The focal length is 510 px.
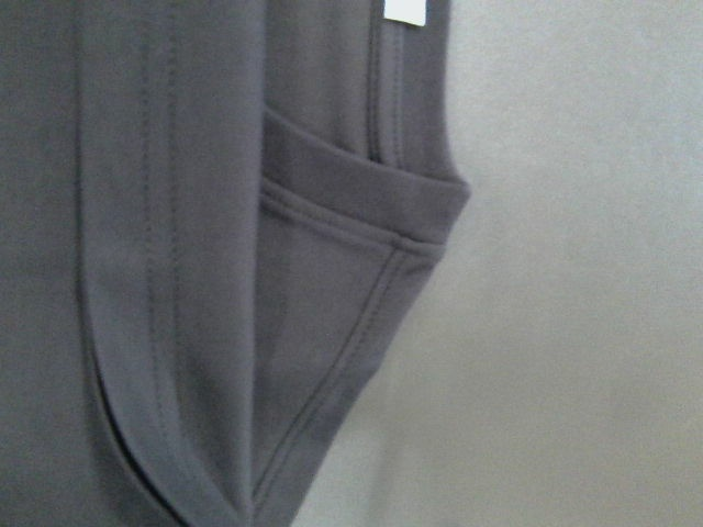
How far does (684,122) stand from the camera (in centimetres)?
18.0

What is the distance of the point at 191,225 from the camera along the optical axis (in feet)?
0.450

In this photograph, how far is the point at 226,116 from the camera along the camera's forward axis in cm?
13.4

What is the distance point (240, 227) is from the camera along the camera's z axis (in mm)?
138

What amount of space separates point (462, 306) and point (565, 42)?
3.58 inches

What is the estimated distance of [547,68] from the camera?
0.530ft

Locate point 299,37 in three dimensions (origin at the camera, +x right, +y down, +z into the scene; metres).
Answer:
(-0.015, -0.061, 0.139)

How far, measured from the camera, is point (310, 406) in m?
0.150

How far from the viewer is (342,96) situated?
0.472 ft

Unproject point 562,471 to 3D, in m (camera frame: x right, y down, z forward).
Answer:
(0.075, 0.075, 0.182)

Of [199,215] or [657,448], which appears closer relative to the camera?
[199,215]

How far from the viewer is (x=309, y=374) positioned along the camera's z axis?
5.87 inches

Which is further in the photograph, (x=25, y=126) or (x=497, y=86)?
(x=497, y=86)

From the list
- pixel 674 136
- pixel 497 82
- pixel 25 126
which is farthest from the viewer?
pixel 674 136

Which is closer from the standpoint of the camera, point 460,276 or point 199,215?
point 199,215

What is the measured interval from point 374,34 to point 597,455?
6.47 inches

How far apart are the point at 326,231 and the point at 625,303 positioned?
0.113 m

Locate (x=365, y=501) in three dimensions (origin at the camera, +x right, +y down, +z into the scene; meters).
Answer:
(0.004, 0.076, 0.160)

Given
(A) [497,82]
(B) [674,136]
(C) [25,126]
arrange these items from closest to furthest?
(C) [25,126] < (A) [497,82] < (B) [674,136]

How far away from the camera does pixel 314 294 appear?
14.9 cm

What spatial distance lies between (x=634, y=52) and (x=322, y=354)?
0.472 ft

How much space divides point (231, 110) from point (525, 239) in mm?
100
